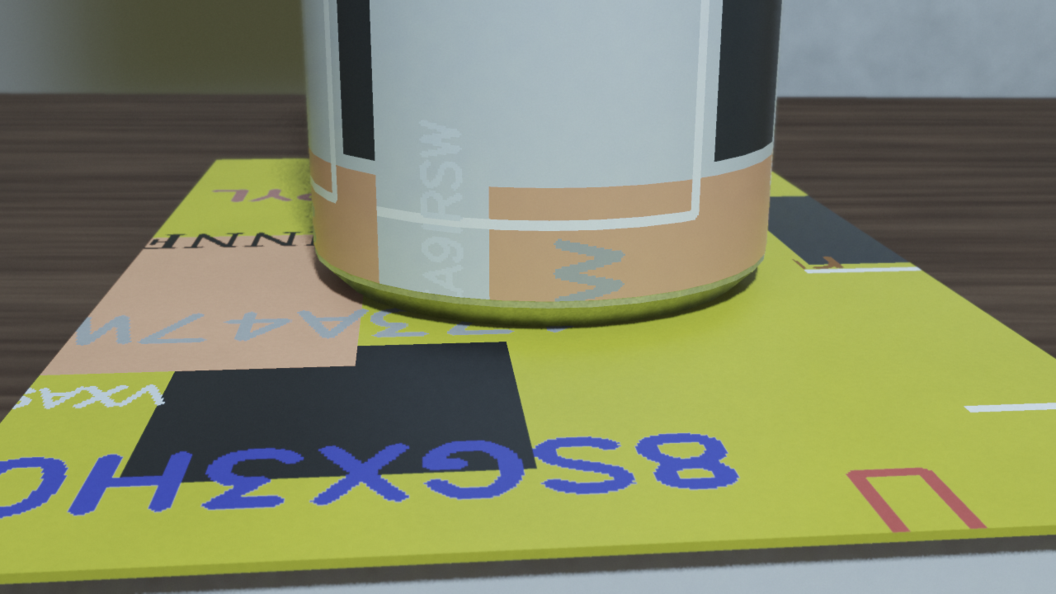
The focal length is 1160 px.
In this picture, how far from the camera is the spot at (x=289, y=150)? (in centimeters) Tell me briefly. The spot at (x=289, y=150) has a depth from the camera of 36.9 centimetres.
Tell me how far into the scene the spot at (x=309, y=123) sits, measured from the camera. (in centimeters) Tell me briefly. Seen from the camera, the spot at (x=309, y=123) lies at a depth of 17.8 centimetres.
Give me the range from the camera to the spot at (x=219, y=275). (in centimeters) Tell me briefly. The distance between the lens and the spot at (x=219, y=275) is 18.7 centimetres.
